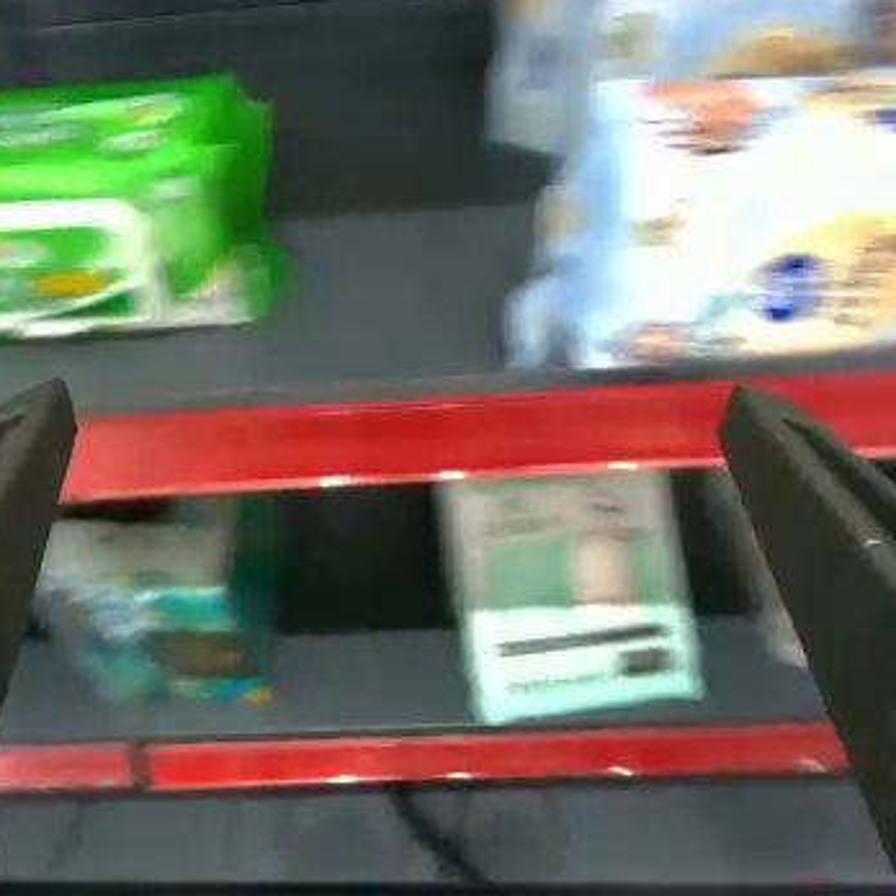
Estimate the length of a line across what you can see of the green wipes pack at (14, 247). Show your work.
Real span ≈ 10.7 cm
Edges: (5, 91), (20, 335)
Span in the image = √((20 − 5)² + (335 − 91)²) = 244 px
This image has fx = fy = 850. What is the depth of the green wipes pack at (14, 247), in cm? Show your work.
Distance from the camera = focal length × real span / span in the image = 850 × 10.7 / 244 = 37.3 cm
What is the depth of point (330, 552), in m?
0.775
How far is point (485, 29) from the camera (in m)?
0.531
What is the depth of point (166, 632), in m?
0.591
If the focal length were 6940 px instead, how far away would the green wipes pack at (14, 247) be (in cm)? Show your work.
Distance from the camera = focal length × real span / span in the image = 6940 × 10.7 / 244 = 304.3 cm
